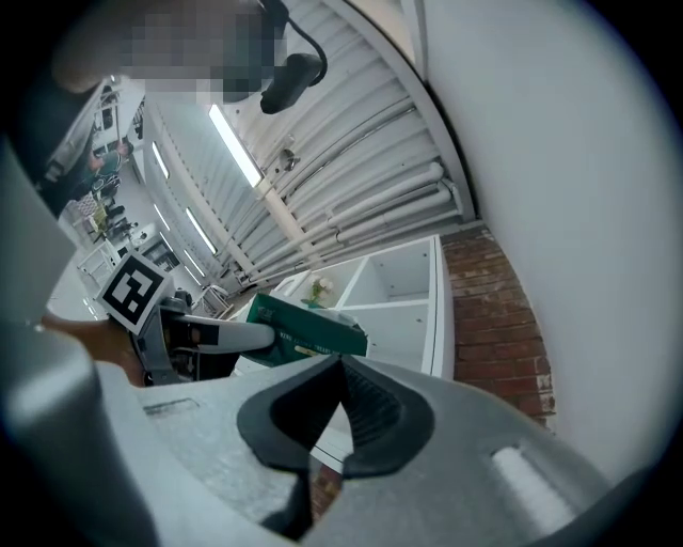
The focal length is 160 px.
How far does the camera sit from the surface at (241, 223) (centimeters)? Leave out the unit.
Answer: 290.4
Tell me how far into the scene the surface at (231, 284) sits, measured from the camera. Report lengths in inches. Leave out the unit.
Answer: 162.3
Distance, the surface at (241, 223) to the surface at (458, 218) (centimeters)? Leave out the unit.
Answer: 355.4
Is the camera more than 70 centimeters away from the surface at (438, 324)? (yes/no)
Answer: no
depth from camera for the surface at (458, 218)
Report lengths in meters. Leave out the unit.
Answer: 1.195
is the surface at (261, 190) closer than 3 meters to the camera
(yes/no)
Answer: yes
